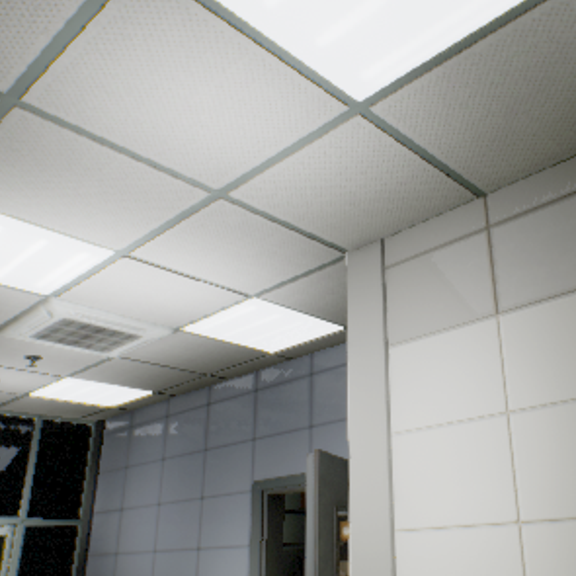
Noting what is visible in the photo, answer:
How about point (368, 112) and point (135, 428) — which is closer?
point (368, 112)

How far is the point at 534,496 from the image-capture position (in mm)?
2604

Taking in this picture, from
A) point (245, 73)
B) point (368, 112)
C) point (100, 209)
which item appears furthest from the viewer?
point (100, 209)

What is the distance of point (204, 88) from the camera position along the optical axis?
105 inches

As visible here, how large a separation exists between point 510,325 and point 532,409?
1.43 ft

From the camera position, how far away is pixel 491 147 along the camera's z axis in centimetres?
287

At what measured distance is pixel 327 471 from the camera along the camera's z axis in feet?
11.8

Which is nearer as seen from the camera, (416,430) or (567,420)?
(567,420)

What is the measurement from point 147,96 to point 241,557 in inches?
180

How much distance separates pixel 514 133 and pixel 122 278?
2.78 metres

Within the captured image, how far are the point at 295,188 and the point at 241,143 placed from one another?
0.44m

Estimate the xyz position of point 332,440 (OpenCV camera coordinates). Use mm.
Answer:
(423, 1331, 5418)

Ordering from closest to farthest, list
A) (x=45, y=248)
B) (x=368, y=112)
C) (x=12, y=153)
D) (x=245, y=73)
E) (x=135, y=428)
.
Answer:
(x=245, y=73) < (x=368, y=112) < (x=12, y=153) < (x=45, y=248) < (x=135, y=428)

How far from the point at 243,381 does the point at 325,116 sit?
431cm

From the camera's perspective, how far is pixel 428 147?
9.54ft

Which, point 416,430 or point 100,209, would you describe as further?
point 100,209

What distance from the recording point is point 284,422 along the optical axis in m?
5.98

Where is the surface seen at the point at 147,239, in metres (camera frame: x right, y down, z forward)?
(-0.79, -0.28, 3.94)

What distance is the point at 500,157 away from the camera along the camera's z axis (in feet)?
9.64

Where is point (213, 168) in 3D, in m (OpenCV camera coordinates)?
(-0.33, -0.58, 3.19)

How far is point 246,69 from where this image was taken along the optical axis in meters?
2.53

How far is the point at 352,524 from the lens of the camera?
10.9 ft

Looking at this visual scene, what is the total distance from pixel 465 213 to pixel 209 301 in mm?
2168
